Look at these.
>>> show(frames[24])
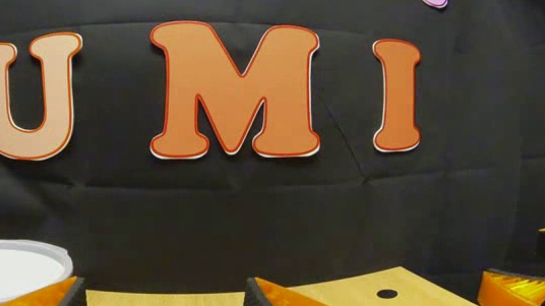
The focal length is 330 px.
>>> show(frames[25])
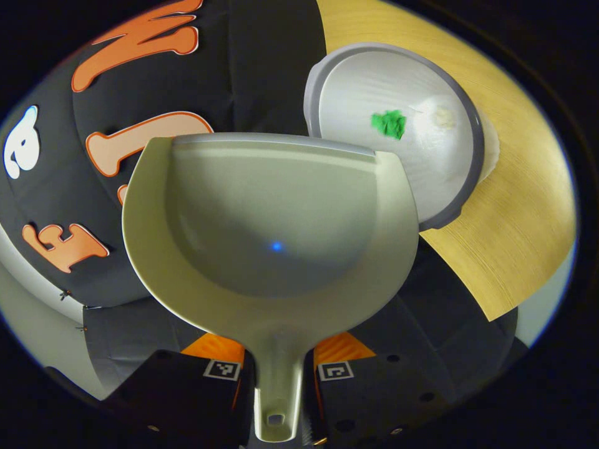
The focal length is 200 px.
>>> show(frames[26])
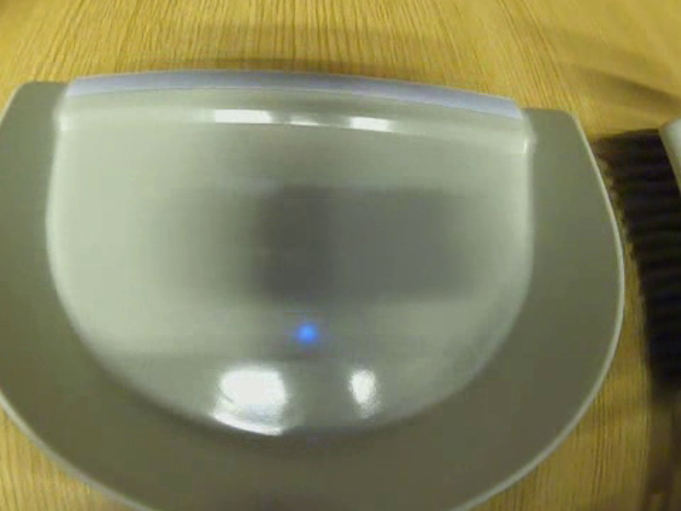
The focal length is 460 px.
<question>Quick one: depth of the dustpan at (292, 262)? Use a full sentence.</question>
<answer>The camera sees the dustpan at (292, 262) at a depth of 14.0 cm.</answer>
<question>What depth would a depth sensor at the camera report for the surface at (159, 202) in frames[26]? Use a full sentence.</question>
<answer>Relative to the camera, the surface at (159, 202) in frames[26] sits at a depth of 13.7 cm.</answer>
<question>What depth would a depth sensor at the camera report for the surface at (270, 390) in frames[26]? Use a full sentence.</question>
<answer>From the lens, the surface at (270, 390) in frames[26] is about 12.8 cm away.</answer>
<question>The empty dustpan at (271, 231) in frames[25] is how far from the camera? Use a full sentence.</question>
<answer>The range from the camera to the empty dustpan at (271, 231) in frames[25] is 14.4 cm.</answer>
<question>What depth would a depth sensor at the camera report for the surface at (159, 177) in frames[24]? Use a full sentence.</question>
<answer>The camera sees the surface at (159, 177) in frames[24] at a depth of 59.8 cm.</answer>
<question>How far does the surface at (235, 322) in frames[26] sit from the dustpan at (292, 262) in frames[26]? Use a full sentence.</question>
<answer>The distance from the dustpan at (292, 262) in frames[26] to the surface at (235, 322) in frames[26] is 2.7 cm.</answer>
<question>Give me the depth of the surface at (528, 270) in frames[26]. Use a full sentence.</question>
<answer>The estimated depth of the surface at (528, 270) in frames[26] from the camera is 15.1 cm.</answer>
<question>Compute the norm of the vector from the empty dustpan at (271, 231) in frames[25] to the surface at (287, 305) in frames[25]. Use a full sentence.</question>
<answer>Going straight from the empty dustpan at (271, 231) in frames[25] to the surface at (287, 305) in frames[25] covers 6.1 cm.</answer>
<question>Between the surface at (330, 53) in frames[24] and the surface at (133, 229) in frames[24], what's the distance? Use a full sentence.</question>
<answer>The direct distance between the surface at (330, 53) in frames[24] and the surface at (133, 229) in frames[24] works out to 58.2 cm.</answer>
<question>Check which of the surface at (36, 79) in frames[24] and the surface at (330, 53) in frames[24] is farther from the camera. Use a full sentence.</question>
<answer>Comparing the surface at (330, 53) in frames[24] and the surface at (36, 79) in frames[24], the more distant object is the surface at (330, 53) in frames[24].</answer>
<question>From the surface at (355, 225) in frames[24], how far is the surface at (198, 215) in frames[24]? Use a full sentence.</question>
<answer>Measured point to point, the surface at (355, 225) in frames[24] and the surface at (198, 215) in frames[24] are 36.8 cm apart.</answer>
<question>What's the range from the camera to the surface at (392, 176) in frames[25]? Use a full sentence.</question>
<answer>Along the camera's viewing axis, the surface at (392, 176) in frames[25] is 14.9 cm out.</answer>
